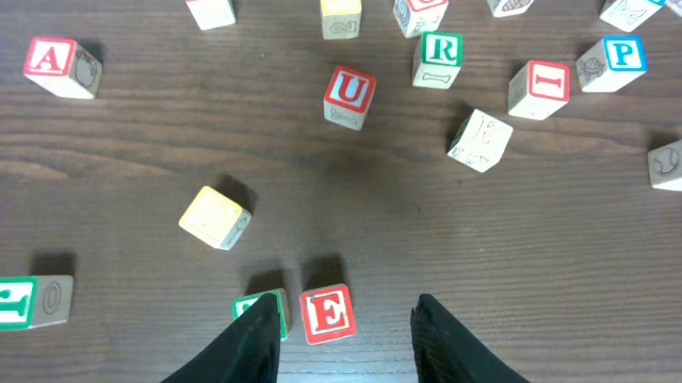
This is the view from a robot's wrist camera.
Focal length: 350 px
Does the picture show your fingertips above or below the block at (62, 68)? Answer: below
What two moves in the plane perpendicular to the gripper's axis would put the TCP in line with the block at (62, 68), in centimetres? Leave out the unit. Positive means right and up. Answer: -19.3, 4.5
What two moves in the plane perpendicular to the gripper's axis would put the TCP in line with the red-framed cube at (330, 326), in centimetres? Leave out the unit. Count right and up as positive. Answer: -0.7, -9.0
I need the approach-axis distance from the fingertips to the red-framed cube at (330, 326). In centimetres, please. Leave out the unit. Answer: 7.9
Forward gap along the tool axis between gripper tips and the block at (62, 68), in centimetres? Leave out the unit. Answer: 17.8
